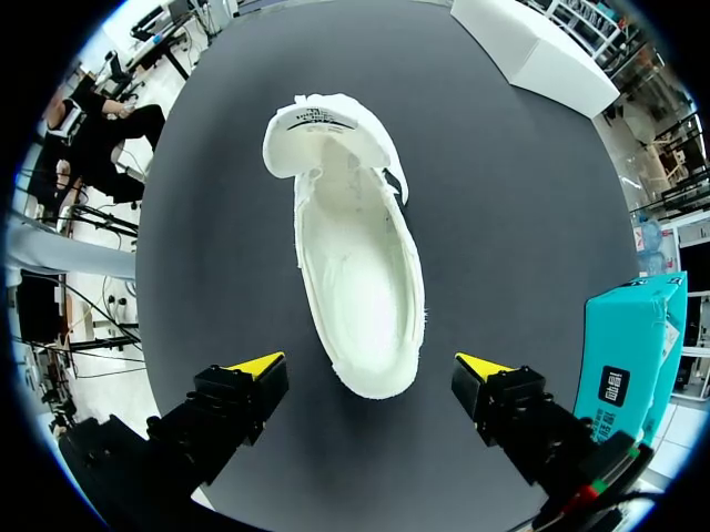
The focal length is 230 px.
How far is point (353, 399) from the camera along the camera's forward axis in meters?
0.22

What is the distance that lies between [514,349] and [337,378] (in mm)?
209

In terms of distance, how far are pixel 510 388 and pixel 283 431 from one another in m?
0.26

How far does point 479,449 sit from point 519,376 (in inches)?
10.38

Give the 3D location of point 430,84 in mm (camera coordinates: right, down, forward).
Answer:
(92, -289, 263)

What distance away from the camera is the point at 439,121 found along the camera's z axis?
256mm

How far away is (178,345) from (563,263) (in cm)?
53.8

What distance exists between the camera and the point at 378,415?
0.22m

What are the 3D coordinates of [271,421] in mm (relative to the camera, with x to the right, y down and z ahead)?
(-118, 178, 218)

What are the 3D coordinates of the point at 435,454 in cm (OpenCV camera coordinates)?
(8.1, 23.0, 21.9)

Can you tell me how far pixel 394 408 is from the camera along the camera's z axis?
22.4 cm

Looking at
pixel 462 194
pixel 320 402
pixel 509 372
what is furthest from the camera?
pixel 462 194

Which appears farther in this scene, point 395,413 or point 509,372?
point 395,413

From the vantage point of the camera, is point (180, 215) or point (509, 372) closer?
point (509, 372)

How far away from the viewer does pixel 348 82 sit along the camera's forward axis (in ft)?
0.85

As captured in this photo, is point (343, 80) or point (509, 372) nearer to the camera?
point (509, 372)

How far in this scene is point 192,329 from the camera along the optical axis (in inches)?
8.82

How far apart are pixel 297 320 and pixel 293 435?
145 mm

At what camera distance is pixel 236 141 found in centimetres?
24.7

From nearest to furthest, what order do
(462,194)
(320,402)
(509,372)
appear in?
(509,372) → (320,402) → (462,194)

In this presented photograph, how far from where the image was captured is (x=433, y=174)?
0.25 metres

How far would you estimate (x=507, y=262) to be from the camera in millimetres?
242

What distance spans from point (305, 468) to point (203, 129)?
51.9cm
